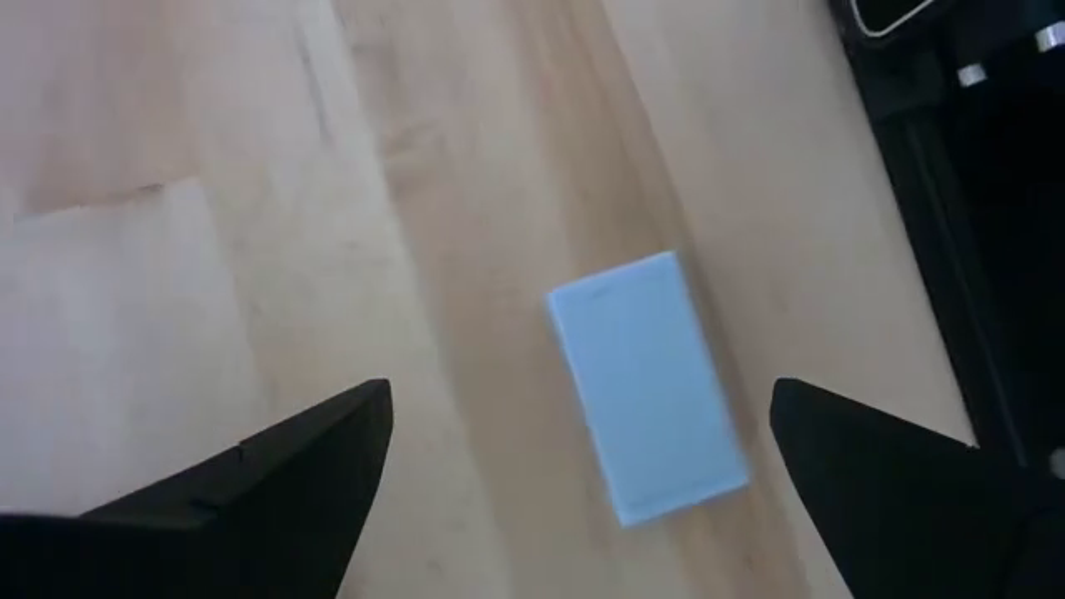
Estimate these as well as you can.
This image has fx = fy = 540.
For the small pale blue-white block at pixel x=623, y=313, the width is 0.03 metres.
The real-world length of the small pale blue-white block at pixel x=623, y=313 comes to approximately 0.06 metres.
